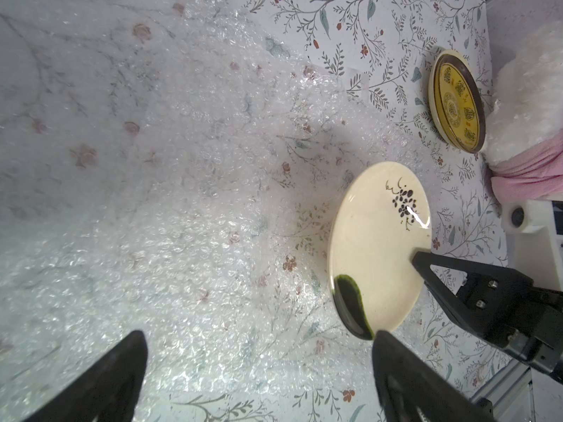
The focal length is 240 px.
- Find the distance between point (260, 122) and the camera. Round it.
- 23 cm.
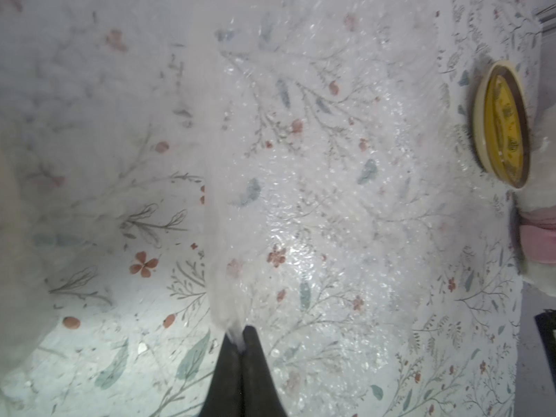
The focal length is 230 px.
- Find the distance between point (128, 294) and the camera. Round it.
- 12 cm.
